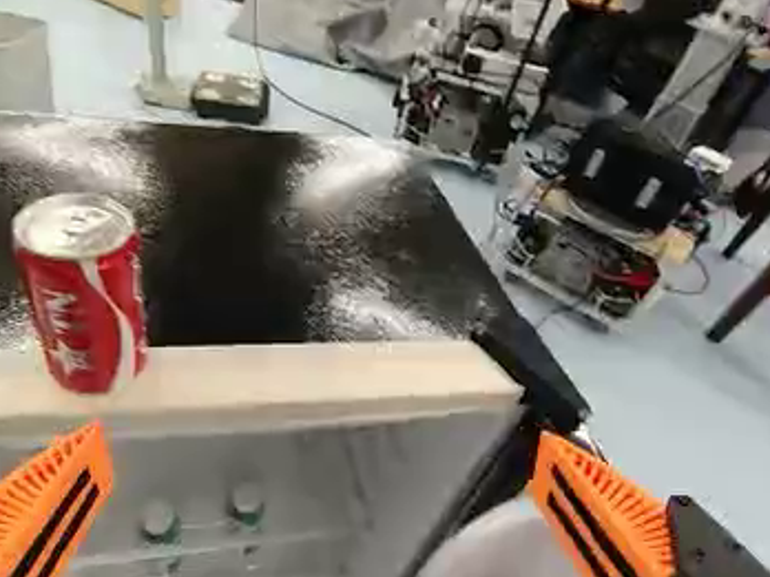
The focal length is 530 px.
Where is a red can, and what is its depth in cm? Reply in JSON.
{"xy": [82, 297], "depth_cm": 27.0}
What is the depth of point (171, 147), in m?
0.54
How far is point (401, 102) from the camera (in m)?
2.21
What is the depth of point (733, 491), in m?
1.41
